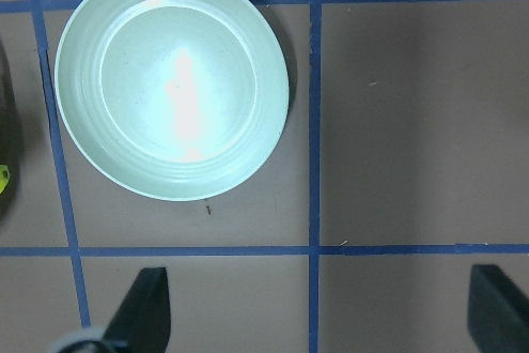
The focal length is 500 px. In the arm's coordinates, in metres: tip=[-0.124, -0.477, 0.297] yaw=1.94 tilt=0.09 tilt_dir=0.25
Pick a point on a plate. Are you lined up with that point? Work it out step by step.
Plate: pixel (172, 75)
Going straight down, the gripper lands at: (305, 100)
Error right in the picture ≈ -0.116 m
Error up in the picture ≈ 0.025 m
Picture right, in the arm's axes = (cos(yaw), sin(yaw)) = (cos(1.94), sin(1.94)) = (-0.361, 0.933)
Picture up, in the arm's axes = (-sin(yaw), cos(yaw)) = (-0.933, -0.361)
Move = error right * picture right + error up * picture up = -0.116 * (-0.361, 0.933) + 0.025 * (-0.933, -0.361) = (0.019, -0.117) m
Target = tip + move = (-0.124, -0.477) + (0.019, -0.117) = (-0.105, -0.594) m
Length of the move = sqrt(0.019^2 + (-0.117)^2) = 0.119 m
Lined up (within 0.02 m)? 0.119 >= 0.02, so no
